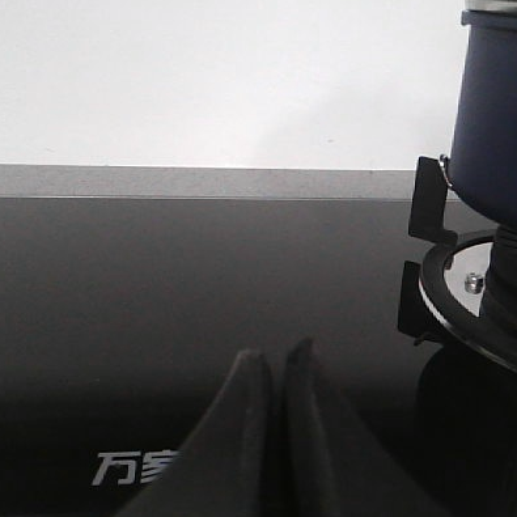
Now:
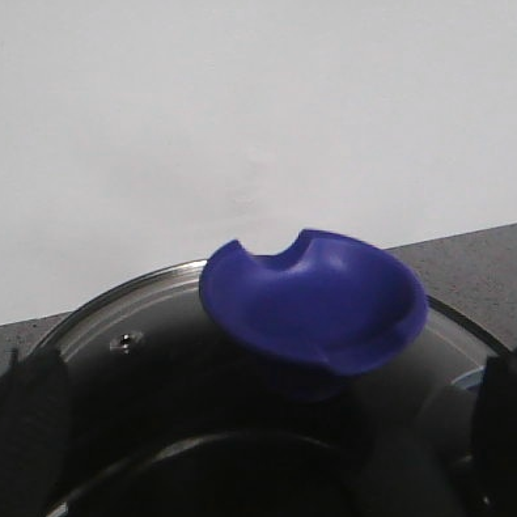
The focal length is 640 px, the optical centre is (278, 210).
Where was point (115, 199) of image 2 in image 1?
[440, 76]
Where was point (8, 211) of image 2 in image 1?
[363, 72]
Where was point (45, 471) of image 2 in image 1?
on the gripper
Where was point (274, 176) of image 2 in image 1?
out of view
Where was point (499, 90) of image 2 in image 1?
out of view
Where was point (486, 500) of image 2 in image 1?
on the gripper
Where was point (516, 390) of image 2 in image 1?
on the gripper
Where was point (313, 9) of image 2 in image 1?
out of view
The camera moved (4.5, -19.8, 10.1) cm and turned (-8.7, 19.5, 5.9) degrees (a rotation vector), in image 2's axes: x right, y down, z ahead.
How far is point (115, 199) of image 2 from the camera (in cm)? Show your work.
Match in image 1: (440, 76)
Lens distortion: small
With the camera's turn undone = (440, 76) rotated by (8.7, -19.5, -5.9) degrees = (201, -31)
Parallax in y = -31 - 199 = -230 px
Pixels from centre = -31 - 210 = -241 px
Depth = (focal length * move down - pixels from centre * move ahead) / parallax = (640 * (-19.8) - (-241) * 10.1) / (-230) = (-12672 - (-2434.1)) / (-230) = -10237.9 / (-230) = 44.5 cm
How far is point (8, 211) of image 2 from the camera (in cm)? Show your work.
Match in image 1: (363, 72)
Lens distortion: small
With the camera's turn undone = (363, 72) rotated by (8.7, -19.5, -5.9) degrees = (120, -35)
Parallax in y = -35 - 211 = -246 px
Pixels from centre = -35 - 210 = -245 px
Depth = (focal length * move down - pixels from centre * move ahead) / parallax = (640 * (-19.8) - (-245) * 10.1) / (-246) = (-12672 - (-2474.5)) / (-246) = -10197.5 / (-246) = 41.5 cm
